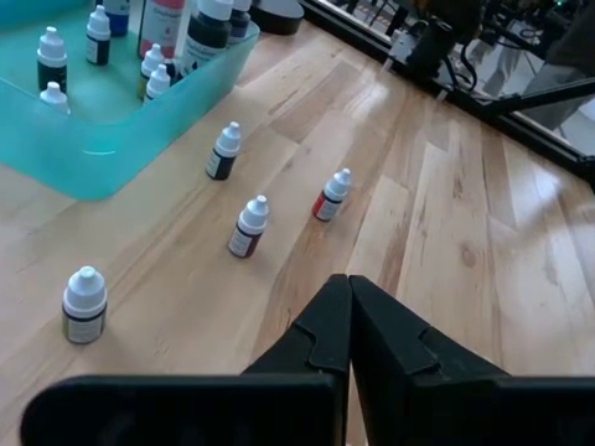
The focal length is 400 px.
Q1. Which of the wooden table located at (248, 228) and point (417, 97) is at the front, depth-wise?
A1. the wooden table located at (248, 228)

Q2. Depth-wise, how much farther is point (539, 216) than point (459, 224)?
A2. about 95 mm

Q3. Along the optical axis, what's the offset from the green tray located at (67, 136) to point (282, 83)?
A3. about 266 mm

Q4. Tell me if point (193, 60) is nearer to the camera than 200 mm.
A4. no

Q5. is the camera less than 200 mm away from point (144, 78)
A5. no

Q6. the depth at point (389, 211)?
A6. about 393 mm

